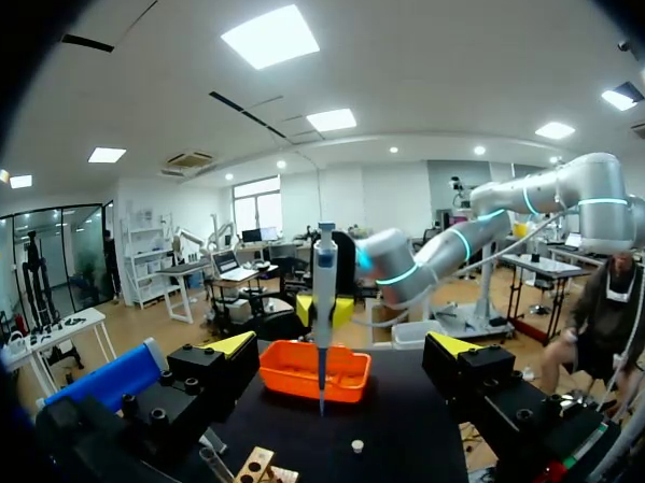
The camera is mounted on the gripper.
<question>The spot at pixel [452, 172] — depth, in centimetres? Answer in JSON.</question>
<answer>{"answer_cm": 465.6}</answer>
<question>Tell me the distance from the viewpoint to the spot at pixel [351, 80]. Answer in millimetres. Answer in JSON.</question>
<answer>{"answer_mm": 1903}</answer>
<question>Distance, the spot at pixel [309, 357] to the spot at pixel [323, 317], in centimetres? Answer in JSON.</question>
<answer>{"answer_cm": 47.1}</answer>
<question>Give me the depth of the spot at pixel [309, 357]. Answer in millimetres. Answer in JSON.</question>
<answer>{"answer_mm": 618}</answer>
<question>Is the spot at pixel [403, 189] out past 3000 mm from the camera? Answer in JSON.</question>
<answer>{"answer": true}</answer>
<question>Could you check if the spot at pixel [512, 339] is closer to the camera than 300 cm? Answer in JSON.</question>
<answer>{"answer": true}</answer>
